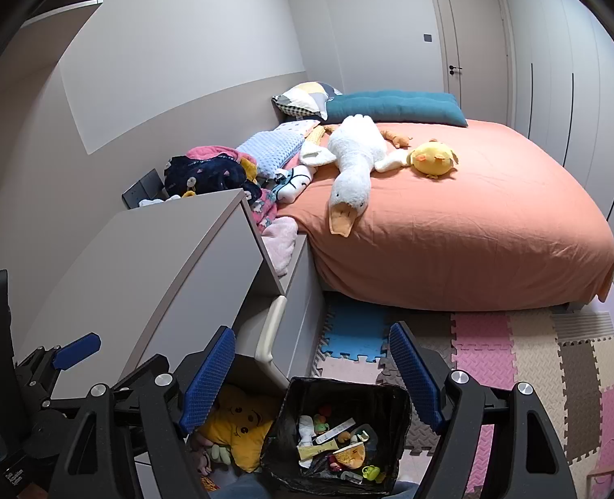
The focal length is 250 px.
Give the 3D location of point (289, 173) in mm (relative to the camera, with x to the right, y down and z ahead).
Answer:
(-68, -304, 963)

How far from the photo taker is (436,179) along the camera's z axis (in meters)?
0.89

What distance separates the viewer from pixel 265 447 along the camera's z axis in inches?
20.28

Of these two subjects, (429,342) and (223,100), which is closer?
(429,342)

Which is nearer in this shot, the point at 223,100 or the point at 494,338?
the point at 494,338

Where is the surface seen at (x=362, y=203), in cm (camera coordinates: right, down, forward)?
(17.5, -14.7, 77.6)

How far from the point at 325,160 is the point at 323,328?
0.72 meters

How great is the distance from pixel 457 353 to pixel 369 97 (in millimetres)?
1823

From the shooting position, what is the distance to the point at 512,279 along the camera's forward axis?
70.4cm

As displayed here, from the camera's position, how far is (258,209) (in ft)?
2.63

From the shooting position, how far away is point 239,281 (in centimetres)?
46.9

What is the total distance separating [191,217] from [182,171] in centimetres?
39.8

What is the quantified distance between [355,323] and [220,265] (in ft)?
2.50

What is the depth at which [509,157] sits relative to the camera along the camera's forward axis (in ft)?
3.16

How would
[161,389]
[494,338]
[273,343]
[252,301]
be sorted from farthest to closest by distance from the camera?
[494,338] → [252,301] → [273,343] → [161,389]

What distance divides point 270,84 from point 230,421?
2.02 m

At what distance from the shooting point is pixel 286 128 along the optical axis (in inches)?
59.38

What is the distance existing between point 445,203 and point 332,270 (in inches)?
18.99

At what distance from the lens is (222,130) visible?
1.11 m

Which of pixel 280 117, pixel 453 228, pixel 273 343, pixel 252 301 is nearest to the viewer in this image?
pixel 273 343

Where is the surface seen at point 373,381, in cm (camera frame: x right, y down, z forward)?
(24.8, 49.4, 81.8)

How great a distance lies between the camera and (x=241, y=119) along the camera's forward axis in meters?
1.26

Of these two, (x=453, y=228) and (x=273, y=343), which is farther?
(x=453, y=228)
